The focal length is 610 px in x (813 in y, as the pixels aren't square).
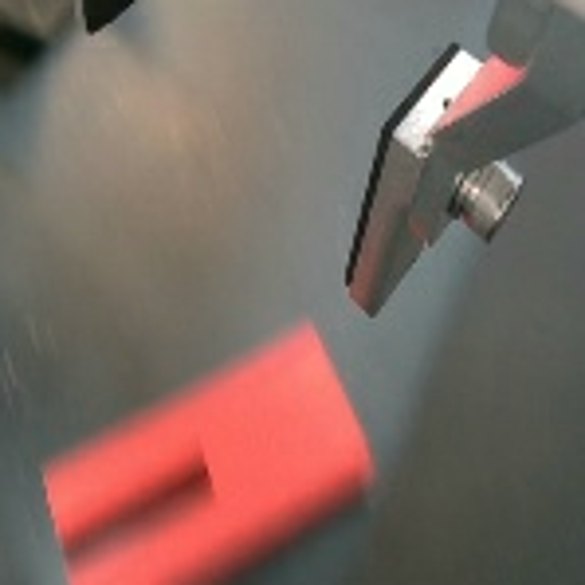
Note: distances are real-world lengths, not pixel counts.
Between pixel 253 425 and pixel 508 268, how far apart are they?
0.391ft

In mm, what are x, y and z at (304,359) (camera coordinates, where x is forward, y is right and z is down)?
(219, 3, 17)

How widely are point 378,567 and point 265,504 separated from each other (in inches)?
1.56

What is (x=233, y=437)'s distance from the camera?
0.672 ft

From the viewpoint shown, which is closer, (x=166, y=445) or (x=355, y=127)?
(x=166, y=445)

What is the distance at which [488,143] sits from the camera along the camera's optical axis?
10.4cm

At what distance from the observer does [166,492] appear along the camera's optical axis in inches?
7.86

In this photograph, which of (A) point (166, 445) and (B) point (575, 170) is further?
(B) point (575, 170)

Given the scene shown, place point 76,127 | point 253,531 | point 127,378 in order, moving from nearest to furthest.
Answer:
point 253,531 → point 127,378 → point 76,127

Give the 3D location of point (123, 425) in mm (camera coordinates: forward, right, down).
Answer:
(217, -61, 36)

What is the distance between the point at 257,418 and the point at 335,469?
2.8cm

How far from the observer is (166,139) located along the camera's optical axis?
0.887ft

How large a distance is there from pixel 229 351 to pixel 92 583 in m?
0.080

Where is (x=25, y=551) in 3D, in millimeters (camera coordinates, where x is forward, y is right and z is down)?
(196, -88, 65)

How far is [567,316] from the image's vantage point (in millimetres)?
254

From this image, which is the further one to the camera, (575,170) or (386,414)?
(575,170)

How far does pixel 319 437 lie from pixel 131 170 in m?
0.121

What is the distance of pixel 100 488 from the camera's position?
0.631 feet

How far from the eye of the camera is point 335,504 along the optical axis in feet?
0.711

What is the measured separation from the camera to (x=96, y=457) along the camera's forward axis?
7.72 inches

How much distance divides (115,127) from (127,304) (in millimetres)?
70

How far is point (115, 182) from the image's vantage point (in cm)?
25.8

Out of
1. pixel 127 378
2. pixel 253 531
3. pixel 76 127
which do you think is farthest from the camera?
pixel 76 127
